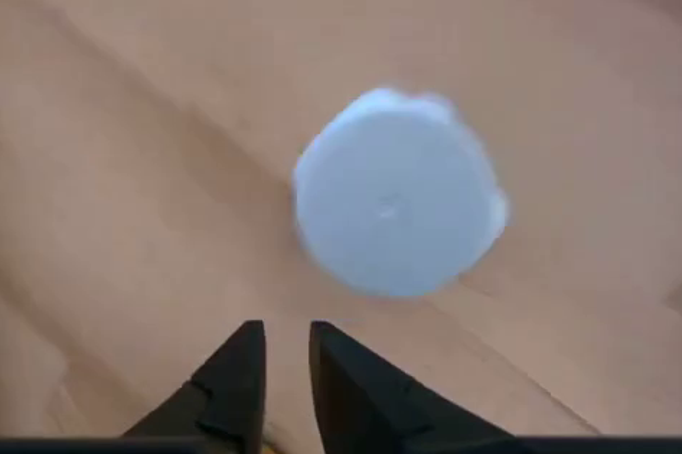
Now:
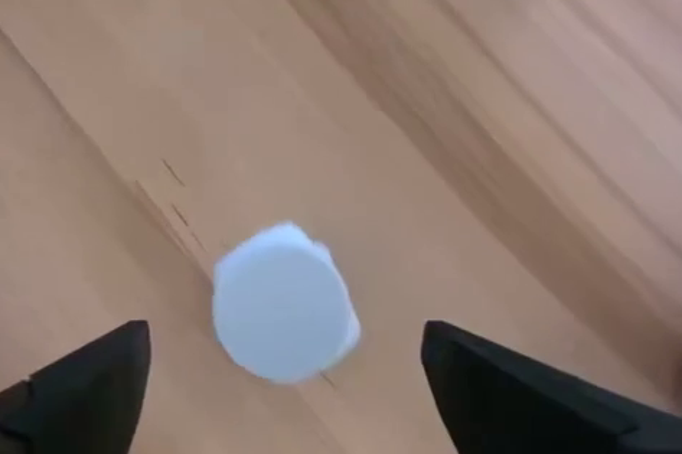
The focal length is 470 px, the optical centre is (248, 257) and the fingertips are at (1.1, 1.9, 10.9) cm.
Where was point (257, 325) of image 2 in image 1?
[362, 223]
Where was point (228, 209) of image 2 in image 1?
[297, 98]
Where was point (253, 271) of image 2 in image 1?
[337, 156]
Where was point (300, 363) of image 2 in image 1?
[431, 271]
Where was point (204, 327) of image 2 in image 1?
[295, 244]
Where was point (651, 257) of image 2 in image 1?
out of view
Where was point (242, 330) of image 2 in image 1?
[341, 237]
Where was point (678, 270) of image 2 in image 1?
out of view
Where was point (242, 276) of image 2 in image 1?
[324, 165]
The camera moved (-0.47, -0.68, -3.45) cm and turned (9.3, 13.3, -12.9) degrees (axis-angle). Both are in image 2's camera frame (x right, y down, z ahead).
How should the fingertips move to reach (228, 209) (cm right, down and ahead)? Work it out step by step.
In image 1: (297, 98)
Lens distortion: small
Without the rotation = (297, 98) rotated by (-9.3, -13.3, 12.9) degrees = (213, 182)
Parallax in y = 182 - 209 = -27 px
Pixels from centre = 182 - 257 = -75 px
Depth = (focal length * move down - pixels from centre * move ahead) / parallax = (470 * (-0.68) - (-75) * (-3.45)) / (-27) = (-319.6 - 258.75) / (-27) = -578.35 / (-27) = 21.4 cm
Right of the camera = (x - centre x) * depth / focal length = (228 - 248) * 21.4 / 470 = -0.9 cm
Down from the camera = (y - centre y) * depth / focal length = (209 - 257) * 21.4 / 470 = -2.2 cm
Offset = (right, down, depth) - fingertips = (-0.9, -2.2, 21.4) - (1.1, 1.9, 10.9) = (-2.0, -4.1, 10.5) cm
Between the fingers? no
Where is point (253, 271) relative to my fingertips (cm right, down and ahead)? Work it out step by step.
In image 1: (337, 156)
Lens distortion: small
Without the rotation = (337, 156) rotated by (-9.3, -13.3, 12.9) degrees = (238, 244)
Parallax in y = 244 - 271 = -27 px
Pixels from centre = 244 - 257 = -13 px
Depth = (focal length * move down - pixels from centre * move ahead) / parallax = (470 * (-0.68) - (-13) * (-3.45)) / (-27) = (-319.6 - 44.85) / (-27) = -364.45 / (-27) = 13.5 cm
Right of the camera = (x - centre x) * depth / focal length = (253 - 248) * 13.5 / 470 = 0.1 cm
Down from the camera = (y - centre y) * depth / focal length = (271 - 257) * 13.5 / 470 = 0.4 cm
Offset = (right, down, depth) - fingertips = (0.1, 0.4, 13.5) - (1.1, 1.9, 10.9) = (-1.0, -1.5, 2.6) cm
Between the fingers? no
